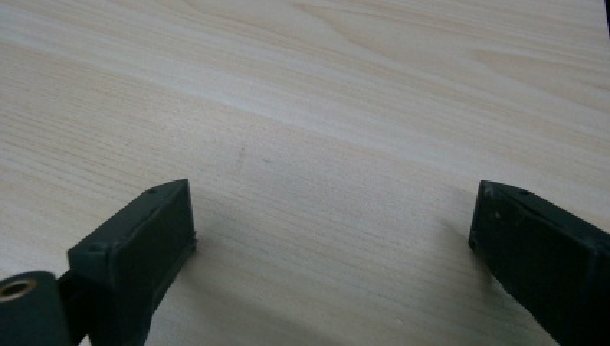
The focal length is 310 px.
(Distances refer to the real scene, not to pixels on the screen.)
how far is it the spot at (311, 312) to the spot at (186, 280) approximately 4.0 cm
Which is further off, the spot at (180, 276) or the spot at (533, 19)? the spot at (533, 19)
How far apart are the spot at (180, 276) and the spot at (459, 26) in real space, point to point? approximately 16.5 cm
So how far away from us is the spot at (311, 312) in this picture? approximately 9.3 cm
From where the camera sits, does the spot at (459, 26) lie nearer than the spot at (314, 114)? no
Tell me the distance between the camera and the spot at (186, 280). approximately 9.7 cm
Estimate how far the spot at (533, 19) lies from the spot at (314, 114) in the physical scene. approximately 12.7 cm
What's the z-distance of the spot at (466, 59) from the camera? approximately 14.3 cm
